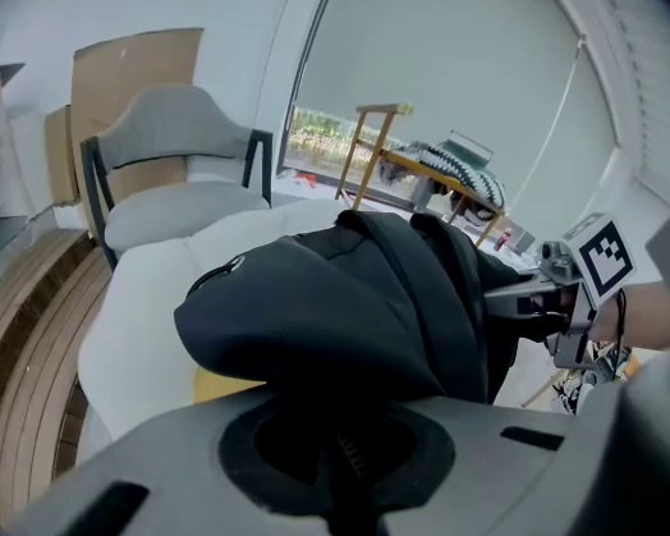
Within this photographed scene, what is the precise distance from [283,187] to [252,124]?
0.972 ft

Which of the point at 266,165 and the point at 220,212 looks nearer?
the point at 220,212

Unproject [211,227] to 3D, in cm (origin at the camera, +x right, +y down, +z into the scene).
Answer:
(-27.7, -9.6, 38.6)

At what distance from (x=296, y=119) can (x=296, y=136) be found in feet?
0.284

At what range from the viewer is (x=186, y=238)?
1.169ft

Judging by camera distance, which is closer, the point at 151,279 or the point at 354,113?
the point at 151,279

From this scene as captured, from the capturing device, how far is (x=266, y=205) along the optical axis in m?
0.541

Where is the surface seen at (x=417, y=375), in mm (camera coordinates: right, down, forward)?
(39, 49, 78)

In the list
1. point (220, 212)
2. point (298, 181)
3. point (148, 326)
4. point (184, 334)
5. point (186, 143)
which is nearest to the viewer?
point (184, 334)

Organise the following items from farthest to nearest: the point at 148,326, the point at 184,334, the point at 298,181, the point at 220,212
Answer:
the point at 298,181
the point at 220,212
the point at 148,326
the point at 184,334

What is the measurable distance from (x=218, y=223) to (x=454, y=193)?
106.3 centimetres

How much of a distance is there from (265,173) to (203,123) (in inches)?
13.23

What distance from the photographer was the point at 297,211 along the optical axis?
50.5cm

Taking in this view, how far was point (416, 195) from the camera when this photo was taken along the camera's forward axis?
1136mm

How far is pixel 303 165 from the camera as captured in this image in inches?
40.06

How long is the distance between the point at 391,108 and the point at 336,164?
673 millimetres

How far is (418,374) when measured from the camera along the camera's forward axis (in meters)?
0.078

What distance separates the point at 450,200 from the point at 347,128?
664 millimetres

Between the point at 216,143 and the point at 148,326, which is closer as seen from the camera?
the point at 148,326

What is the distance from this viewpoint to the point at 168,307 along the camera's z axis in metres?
0.326

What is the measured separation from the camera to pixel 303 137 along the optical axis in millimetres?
921

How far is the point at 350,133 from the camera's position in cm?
93.0

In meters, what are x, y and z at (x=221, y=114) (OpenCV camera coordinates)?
(-0.395, -0.560, 0.530)
